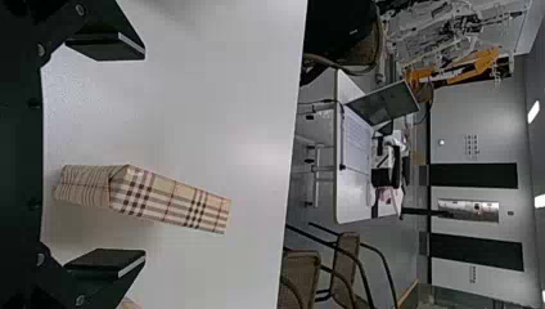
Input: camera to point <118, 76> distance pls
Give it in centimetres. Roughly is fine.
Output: Point <118, 76> has a depth from the camera of 28 centimetres.
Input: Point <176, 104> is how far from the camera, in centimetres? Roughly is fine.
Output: The range from the camera to point <176, 104> is 33 centimetres.
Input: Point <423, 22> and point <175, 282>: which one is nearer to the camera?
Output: Between point <423, 22> and point <175, 282>, the lens is nearest to point <175, 282>.
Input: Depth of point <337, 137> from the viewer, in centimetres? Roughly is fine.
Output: As far as I can tell, point <337, 137> is 104 centimetres from the camera.
